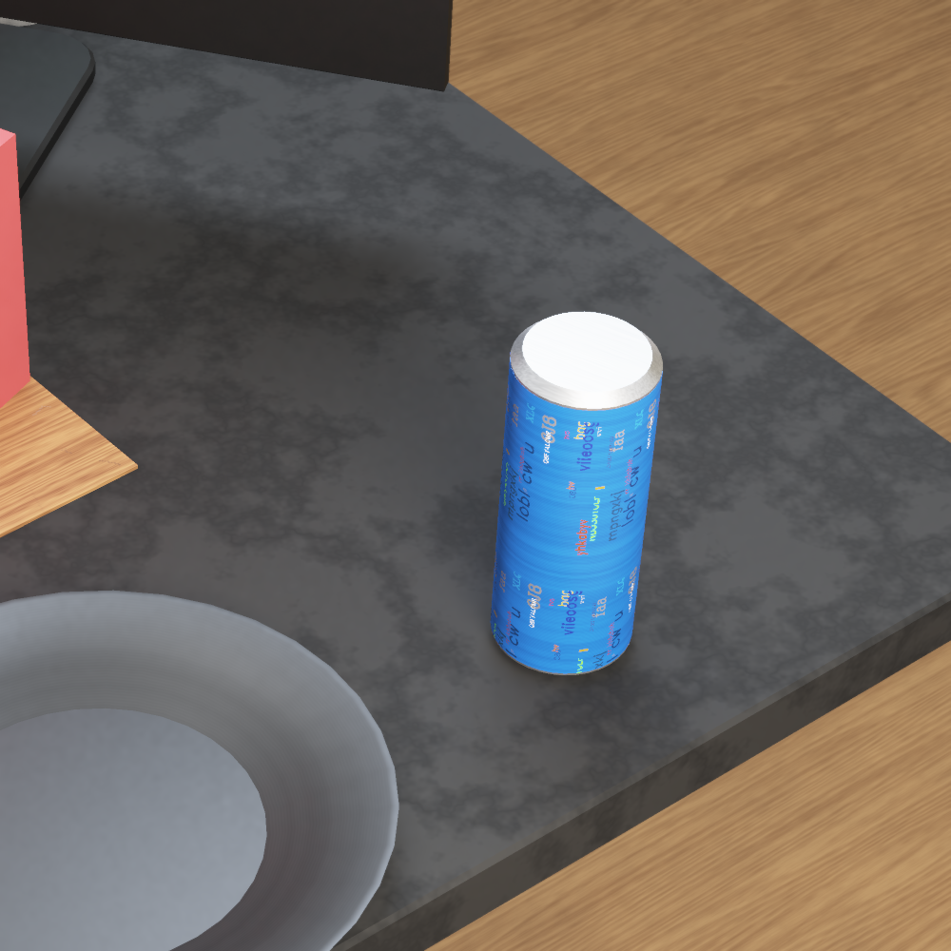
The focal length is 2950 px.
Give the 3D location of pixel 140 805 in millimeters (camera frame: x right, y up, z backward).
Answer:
(-116, -114, -1021)

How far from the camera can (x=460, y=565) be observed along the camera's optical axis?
113.0cm

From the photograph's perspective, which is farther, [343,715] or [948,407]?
[948,407]

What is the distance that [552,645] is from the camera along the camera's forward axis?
1072mm

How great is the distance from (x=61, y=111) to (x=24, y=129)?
2.2 centimetres

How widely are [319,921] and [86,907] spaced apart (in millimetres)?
80

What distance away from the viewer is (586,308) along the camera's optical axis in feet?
4.130

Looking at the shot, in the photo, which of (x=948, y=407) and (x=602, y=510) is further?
(x=948, y=407)

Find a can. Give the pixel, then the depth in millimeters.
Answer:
(573, 491), 1023 millimeters

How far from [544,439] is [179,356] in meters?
0.255

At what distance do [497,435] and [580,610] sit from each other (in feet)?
0.488

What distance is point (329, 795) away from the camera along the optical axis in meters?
1.017

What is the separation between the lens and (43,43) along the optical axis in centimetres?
137.8

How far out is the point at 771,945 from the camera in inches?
75.38

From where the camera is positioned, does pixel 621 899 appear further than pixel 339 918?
Yes

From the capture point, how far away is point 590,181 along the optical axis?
2570 mm

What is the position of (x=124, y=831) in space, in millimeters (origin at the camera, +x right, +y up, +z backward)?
(-120, -122, -1011)

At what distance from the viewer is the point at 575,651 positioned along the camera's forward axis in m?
1.074
